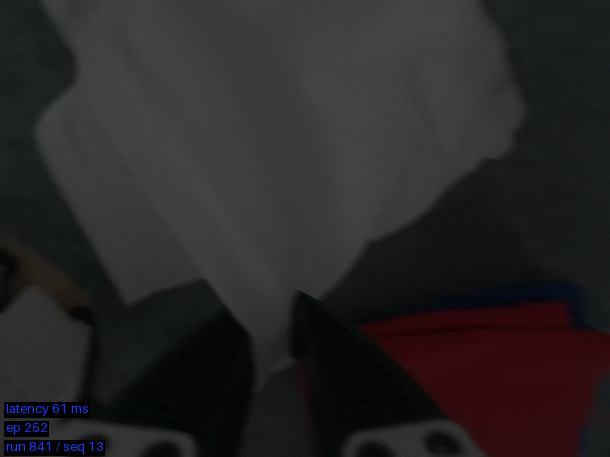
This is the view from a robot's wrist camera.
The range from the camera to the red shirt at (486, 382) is 0.259 m.
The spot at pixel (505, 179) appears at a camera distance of 0.269 m.
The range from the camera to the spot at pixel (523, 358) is 0.258 m.
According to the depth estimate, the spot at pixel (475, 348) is 0.253 m from the camera.
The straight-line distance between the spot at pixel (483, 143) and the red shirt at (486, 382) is 0.141 m.
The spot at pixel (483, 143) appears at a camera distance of 0.233 m.
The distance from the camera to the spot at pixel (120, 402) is 0.083 m.
